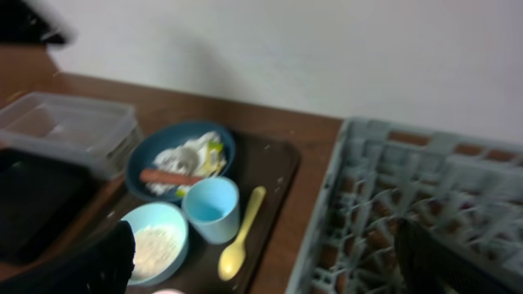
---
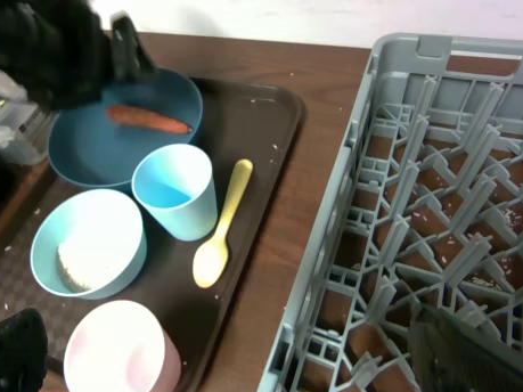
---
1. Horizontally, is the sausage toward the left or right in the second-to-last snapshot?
left
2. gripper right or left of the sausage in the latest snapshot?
right
